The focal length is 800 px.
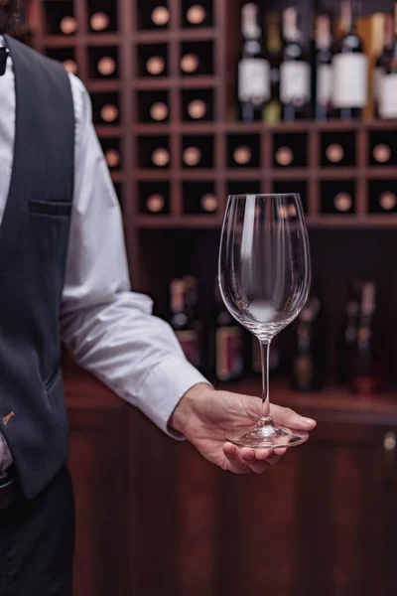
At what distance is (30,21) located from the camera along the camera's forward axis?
2188 mm

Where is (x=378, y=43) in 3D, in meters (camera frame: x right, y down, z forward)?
(0.46, -0.65, 2.06)

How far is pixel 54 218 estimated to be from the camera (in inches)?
40.0

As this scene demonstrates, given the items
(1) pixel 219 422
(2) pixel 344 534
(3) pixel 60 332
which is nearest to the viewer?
(1) pixel 219 422

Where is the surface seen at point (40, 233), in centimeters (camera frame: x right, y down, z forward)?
(-20, -8, 100)

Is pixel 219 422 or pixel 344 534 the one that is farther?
pixel 344 534

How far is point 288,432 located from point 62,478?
0.43 meters

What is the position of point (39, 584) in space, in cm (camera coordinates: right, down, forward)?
(-20, 36, 101)

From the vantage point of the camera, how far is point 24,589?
0.99m

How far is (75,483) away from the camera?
2.07 meters

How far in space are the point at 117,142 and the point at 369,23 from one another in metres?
0.73

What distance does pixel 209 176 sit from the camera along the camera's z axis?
210 centimetres

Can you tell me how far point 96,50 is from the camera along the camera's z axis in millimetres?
2162

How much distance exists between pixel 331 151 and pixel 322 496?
2.92 ft

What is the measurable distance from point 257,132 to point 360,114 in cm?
28

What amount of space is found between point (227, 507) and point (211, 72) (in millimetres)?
1162

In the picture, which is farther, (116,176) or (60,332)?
(116,176)

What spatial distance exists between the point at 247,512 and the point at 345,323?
60 cm

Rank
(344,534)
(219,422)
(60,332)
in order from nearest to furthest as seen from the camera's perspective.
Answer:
(219,422) < (60,332) < (344,534)

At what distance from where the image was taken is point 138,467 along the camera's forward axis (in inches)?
81.4

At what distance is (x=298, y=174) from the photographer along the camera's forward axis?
2.04 m

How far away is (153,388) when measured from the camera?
1014 millimetres

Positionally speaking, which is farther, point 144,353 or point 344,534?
point 344,534
